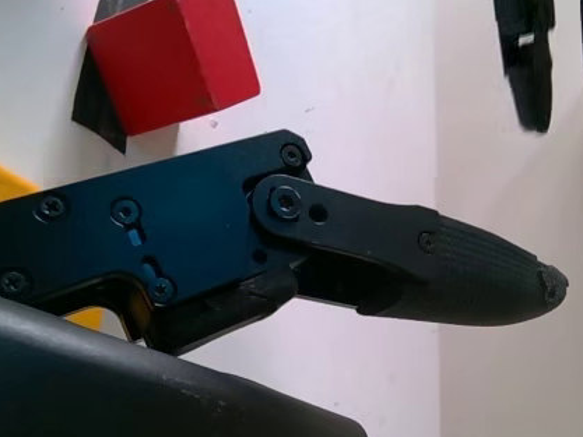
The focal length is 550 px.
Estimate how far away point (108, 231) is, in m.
0.08
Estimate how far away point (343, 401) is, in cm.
39.4
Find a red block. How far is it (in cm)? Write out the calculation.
Location: (174, 57)
Endpoints: (103, 81), (244, 35)
Size in pixels = sqrt((244 - 103)^2 + (81 - 35)^2) = 148 px
Physical size: about 6.1 cm
Distance = focal length * physical size / size in pixels = 550 * 6.1 / 148 = 22.7 cm
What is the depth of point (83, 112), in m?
0.22
